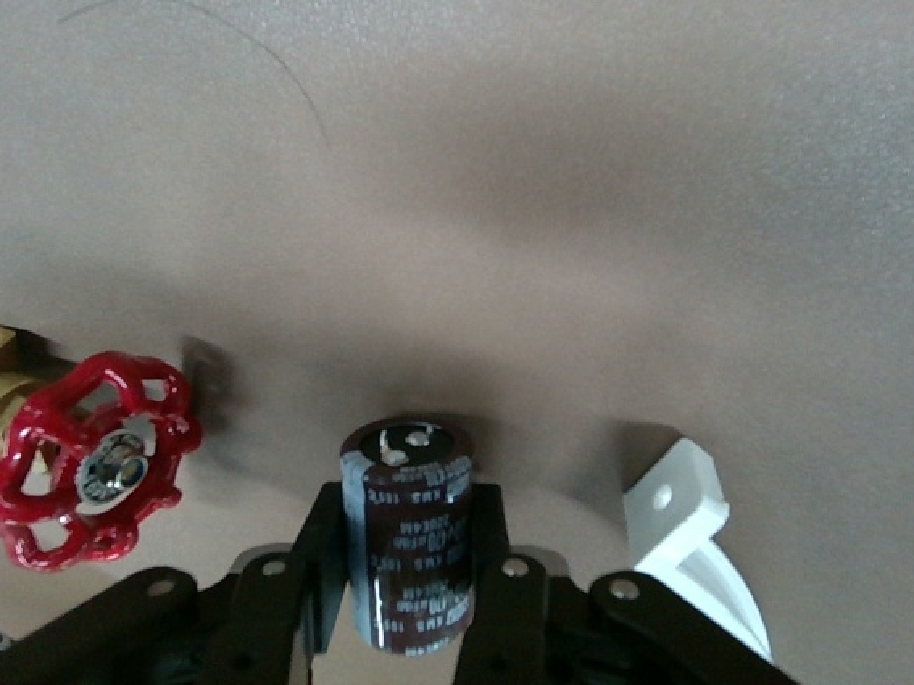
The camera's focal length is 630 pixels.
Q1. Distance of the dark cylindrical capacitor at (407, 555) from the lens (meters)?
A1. ~0.130 meters

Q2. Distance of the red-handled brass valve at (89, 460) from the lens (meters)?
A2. ~0.134 meters

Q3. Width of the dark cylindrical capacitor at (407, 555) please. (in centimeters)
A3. ~2.7 centimeters

